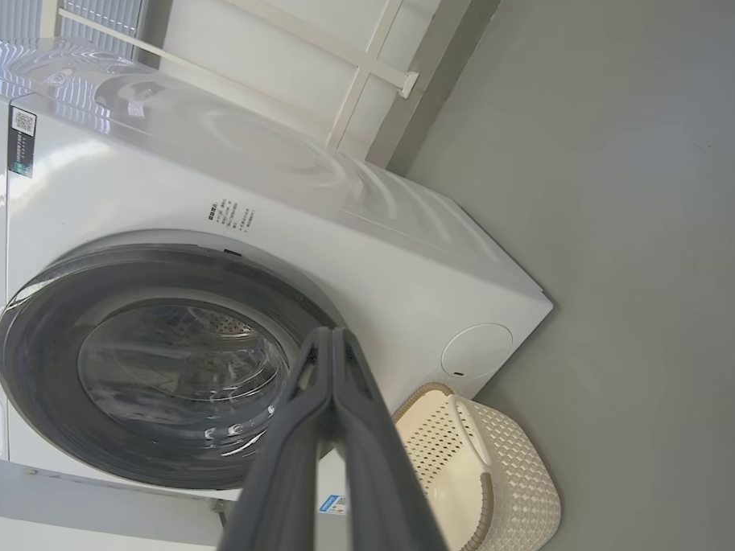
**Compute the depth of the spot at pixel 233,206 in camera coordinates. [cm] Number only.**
41

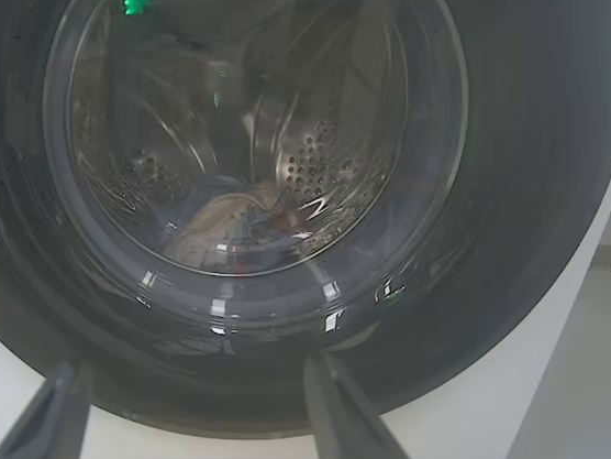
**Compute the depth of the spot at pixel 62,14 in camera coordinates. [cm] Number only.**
34

